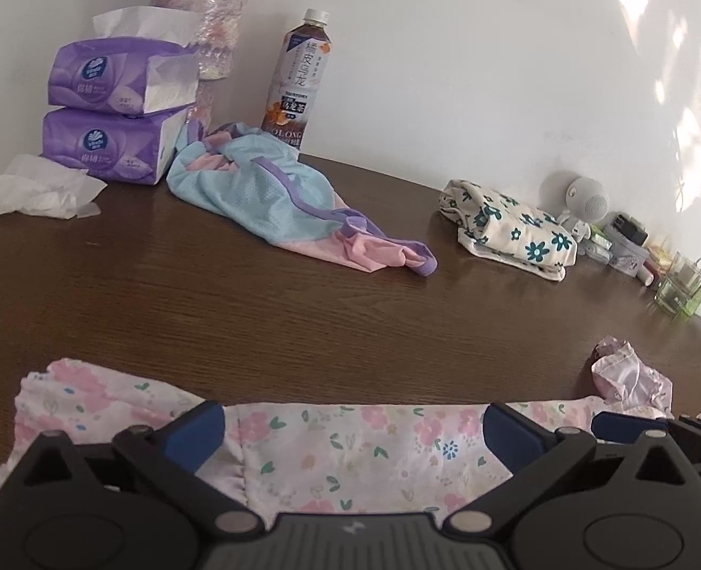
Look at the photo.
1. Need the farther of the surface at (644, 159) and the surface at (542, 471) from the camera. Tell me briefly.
The surface at (644, 159) is farther.
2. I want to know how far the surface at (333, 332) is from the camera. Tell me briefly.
Maybe 267 millimeters.
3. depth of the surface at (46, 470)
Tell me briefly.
Roughly 62 millimeters from the viewpoint.
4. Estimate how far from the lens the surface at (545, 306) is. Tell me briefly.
It's 409 millimeters away.
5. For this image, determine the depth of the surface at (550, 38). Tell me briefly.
Approximately 497 millimeters.
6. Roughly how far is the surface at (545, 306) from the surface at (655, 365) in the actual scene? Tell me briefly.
Approximately 189 millimeters.
